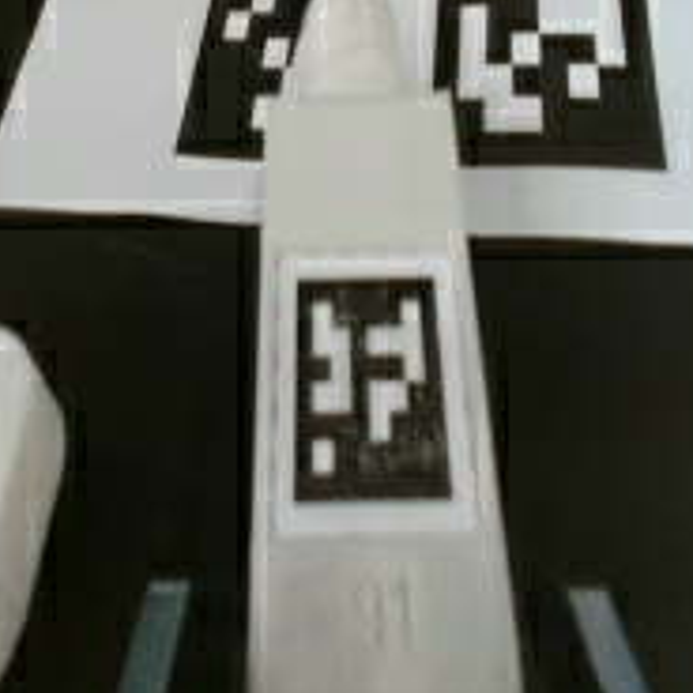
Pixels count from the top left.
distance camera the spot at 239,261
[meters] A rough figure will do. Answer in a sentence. It's 0.13 meters away.
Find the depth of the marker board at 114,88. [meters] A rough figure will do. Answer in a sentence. The depth is 0.15 meters.
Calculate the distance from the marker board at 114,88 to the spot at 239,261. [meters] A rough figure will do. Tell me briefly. Roughly 0.05 meters.
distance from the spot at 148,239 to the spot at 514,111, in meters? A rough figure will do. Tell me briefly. Just about 0.08 meters.
